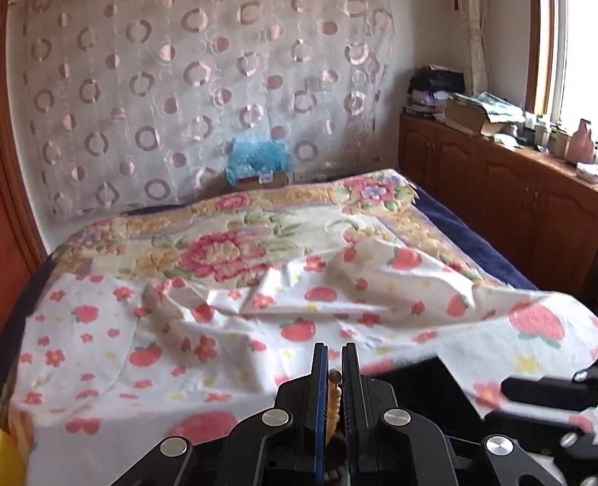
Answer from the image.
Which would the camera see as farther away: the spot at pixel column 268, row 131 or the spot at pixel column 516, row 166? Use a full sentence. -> Checking the spot at pixel column 268, row 131 against the spot at pixel column 516, row 166, the farther from the camera turns out to be the spot at pixel column 268, row 131.
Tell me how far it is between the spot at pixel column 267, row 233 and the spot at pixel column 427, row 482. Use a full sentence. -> Between the spot at pixel column 267, row 233 and the spot at pixel column 427, row 482, the distance is 41.5 inches.
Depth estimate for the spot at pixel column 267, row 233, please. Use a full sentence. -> The spot at pixel column 267, row 233 has a depth from the camera of 43.0 inches.
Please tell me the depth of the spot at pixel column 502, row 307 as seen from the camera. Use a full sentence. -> The spot at pixel column 502, row 307 is at a depth of 20.0 inches.
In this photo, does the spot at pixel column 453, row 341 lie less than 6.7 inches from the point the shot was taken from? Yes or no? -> No
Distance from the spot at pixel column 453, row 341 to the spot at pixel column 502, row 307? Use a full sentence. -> The direct distance between the spot at pixel column 502, row 307 and the spot at pixel column 453, row 341 works out to 11.5 inches.
